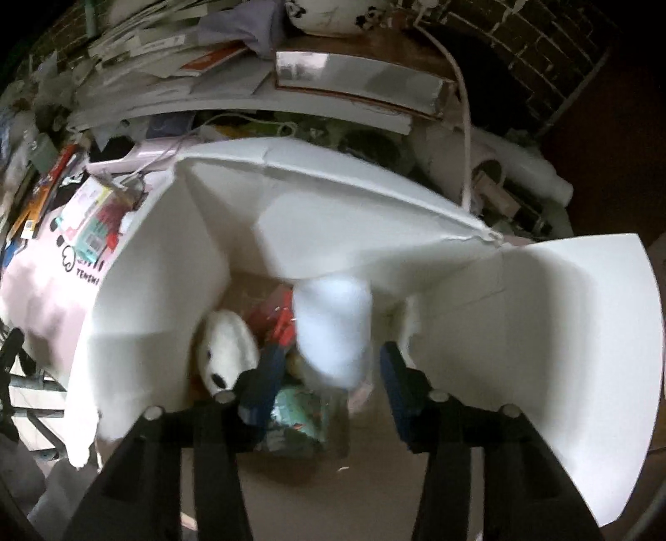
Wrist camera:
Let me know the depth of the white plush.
14.1 cm.
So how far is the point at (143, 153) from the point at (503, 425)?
37.3 cm.
